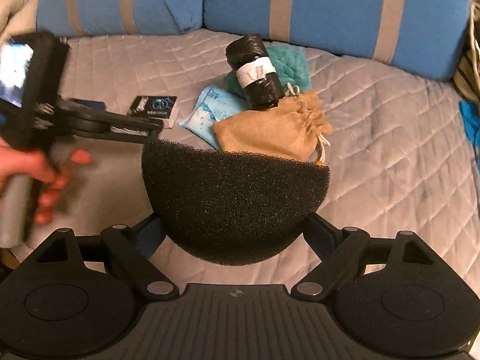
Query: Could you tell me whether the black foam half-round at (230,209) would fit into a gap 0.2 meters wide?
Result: yes
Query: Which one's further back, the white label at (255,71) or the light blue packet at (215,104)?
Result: light blue packet
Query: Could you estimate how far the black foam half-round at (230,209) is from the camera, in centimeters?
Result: 12.4
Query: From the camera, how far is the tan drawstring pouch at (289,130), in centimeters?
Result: 28.0
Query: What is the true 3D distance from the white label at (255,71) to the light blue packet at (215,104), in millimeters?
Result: 83
